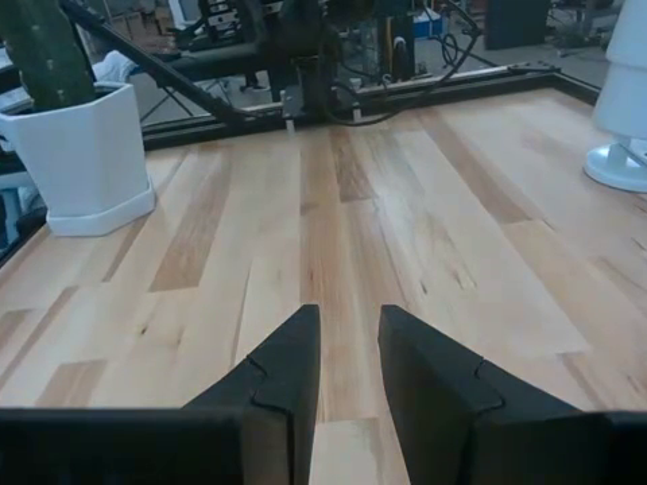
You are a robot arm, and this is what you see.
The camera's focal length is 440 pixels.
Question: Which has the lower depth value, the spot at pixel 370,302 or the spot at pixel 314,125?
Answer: I'd say the spot at pixel 370,302.

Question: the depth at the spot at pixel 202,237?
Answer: Estimated at 44.5 cm.

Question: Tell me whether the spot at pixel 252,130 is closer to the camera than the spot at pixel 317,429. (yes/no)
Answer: No.

